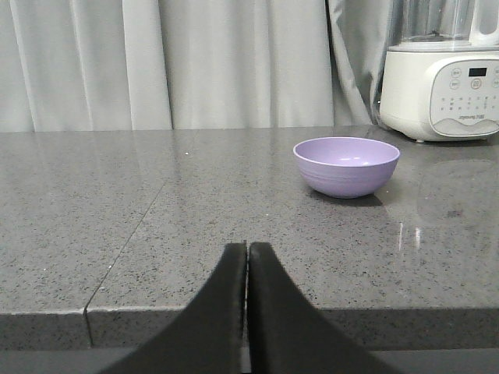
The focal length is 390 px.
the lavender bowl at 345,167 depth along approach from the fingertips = 32.0 centimeters
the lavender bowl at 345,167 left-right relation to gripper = right
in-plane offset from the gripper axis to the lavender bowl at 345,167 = right: 11.4 centimeters, then down: 8.3 centimeters
